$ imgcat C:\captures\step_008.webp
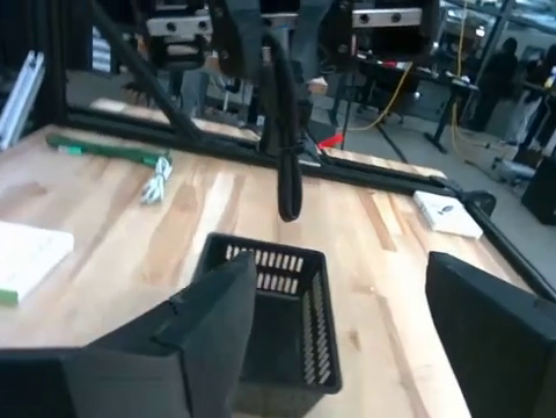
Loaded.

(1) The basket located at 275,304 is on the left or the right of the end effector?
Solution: left
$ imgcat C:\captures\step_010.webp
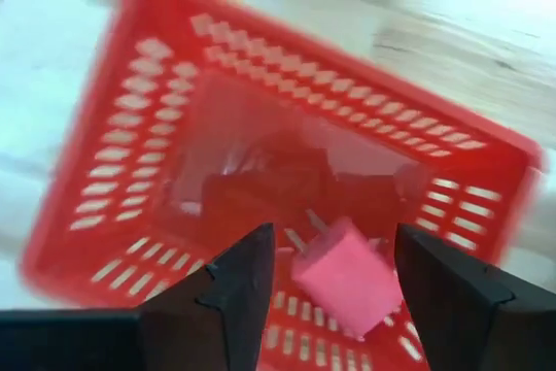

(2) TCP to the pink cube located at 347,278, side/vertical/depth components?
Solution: right 0.005 m, down 0.030 m and forward 0.020 m
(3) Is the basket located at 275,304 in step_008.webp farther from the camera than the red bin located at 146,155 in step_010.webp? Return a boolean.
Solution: true
